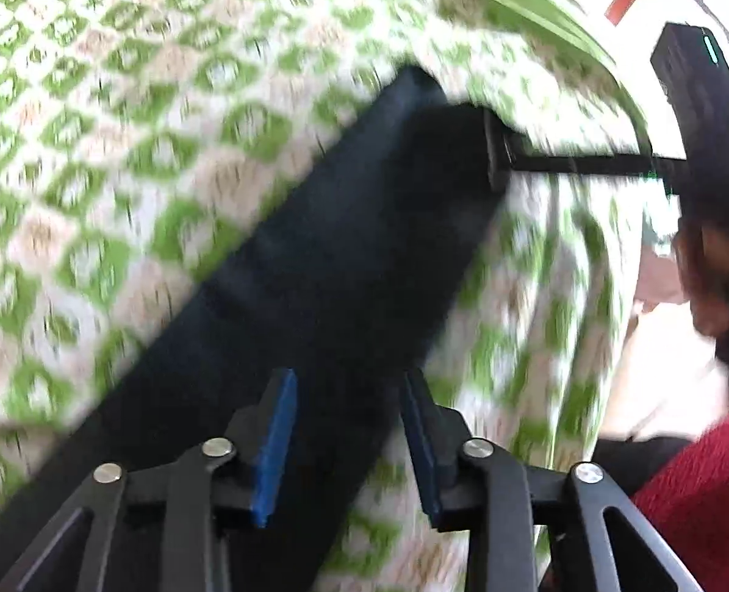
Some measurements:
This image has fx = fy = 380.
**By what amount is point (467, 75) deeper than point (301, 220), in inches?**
2.4

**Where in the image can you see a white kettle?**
can't see any white kettle

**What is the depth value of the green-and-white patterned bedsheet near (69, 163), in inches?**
6.9

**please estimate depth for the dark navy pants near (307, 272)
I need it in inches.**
7.5

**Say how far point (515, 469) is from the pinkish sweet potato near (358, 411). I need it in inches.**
not found

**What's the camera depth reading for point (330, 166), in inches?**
8.4

